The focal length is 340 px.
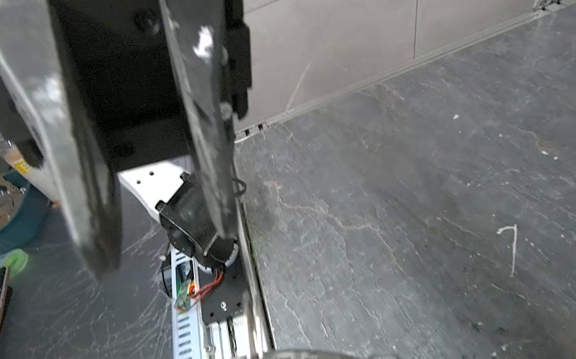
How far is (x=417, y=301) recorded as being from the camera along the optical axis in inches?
16.72

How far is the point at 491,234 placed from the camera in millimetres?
456

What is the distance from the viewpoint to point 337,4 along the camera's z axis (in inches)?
25.79

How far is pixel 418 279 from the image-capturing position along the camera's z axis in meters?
0.441

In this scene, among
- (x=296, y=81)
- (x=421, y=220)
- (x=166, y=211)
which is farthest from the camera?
(x=296, y=81)

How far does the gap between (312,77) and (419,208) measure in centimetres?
36.5

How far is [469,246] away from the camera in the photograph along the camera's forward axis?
45.2 centimetres

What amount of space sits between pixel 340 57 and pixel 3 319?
766mm

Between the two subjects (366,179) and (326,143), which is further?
(326,143)

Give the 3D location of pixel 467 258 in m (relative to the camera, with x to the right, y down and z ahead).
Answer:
(0.221, 0.092, 0.444)

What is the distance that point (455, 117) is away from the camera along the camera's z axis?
0.592m

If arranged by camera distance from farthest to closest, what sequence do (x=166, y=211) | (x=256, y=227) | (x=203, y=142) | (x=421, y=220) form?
(x=256, y=227), (x=421, y=220), (x=166, y=211), (x=203, y=142)

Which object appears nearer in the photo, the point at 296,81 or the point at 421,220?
the point at 421,220

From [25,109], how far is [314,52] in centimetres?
67.0

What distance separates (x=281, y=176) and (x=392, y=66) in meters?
0.378

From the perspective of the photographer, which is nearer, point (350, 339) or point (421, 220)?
point (350, 339)

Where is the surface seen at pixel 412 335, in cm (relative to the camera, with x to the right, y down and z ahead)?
(14.1, 16.8, 40.3)

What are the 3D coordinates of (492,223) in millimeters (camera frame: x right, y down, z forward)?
(262, 53, 464)

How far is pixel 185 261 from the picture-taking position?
53.0 cm

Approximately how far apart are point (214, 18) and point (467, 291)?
425mm

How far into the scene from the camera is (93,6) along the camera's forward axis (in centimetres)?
10.8

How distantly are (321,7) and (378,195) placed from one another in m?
0.354

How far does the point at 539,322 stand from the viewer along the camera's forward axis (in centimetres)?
38.6
